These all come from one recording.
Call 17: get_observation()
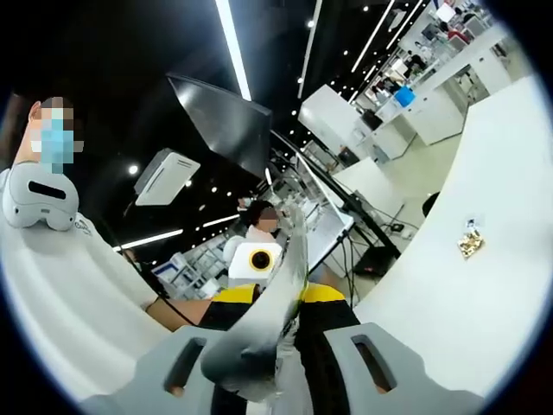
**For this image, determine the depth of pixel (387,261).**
About 1.34 m

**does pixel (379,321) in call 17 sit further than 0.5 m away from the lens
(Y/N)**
N

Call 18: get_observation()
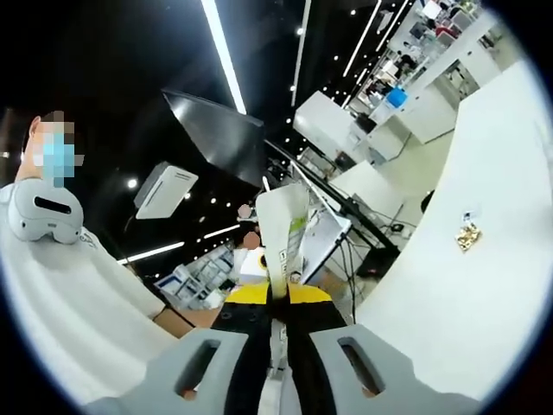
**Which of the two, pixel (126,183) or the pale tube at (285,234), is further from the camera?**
Pixel (126,183)

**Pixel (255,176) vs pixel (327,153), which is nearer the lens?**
Pixel (255,176)

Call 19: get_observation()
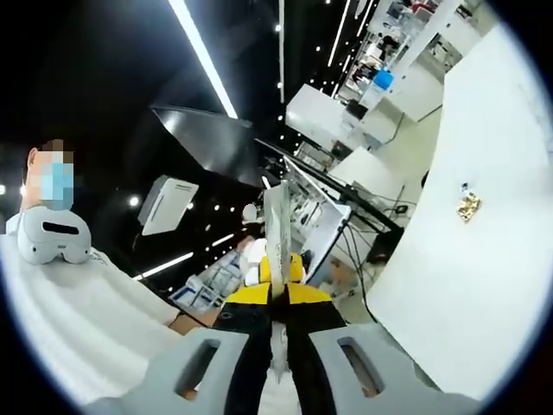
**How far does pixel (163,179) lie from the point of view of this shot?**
About 2.06 m

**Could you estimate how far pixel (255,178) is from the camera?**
About 0.82 m

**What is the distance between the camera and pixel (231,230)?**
About 5.07 m

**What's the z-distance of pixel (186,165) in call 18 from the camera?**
About 2.79 m

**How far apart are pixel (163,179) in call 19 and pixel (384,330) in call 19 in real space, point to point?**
About 2.55 m

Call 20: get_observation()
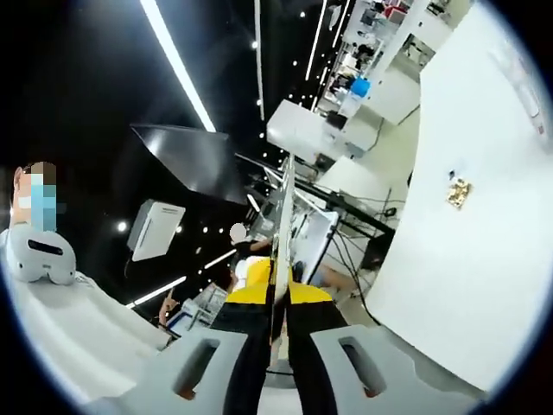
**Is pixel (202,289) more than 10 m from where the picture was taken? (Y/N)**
N

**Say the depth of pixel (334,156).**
About 4.31 m

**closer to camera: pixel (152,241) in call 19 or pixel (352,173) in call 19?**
Pixel (352,173) in call 19

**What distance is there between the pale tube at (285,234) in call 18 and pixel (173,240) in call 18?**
About 4.95 m

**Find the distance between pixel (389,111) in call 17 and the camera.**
About 2.48 m

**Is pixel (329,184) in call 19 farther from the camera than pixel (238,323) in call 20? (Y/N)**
Y

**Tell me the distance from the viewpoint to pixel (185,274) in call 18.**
About 4.63 m

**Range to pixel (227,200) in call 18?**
About 4.94 m

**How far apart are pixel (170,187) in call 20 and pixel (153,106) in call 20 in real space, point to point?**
About 1.37 m

